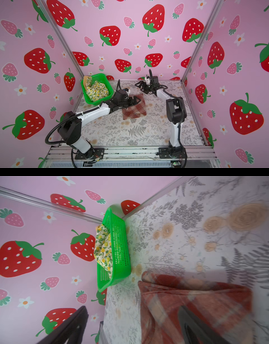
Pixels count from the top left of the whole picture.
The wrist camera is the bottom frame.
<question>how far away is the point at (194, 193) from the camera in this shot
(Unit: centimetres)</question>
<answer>Somewhere near 21.4 cm.</answer>
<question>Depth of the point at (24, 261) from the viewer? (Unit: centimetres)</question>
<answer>The point at (24, 261) sits about 51.3 cm away.</answer>
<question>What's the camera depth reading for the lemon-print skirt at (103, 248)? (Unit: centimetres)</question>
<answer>It's roughly 50.8 cm from the lens.</answer>
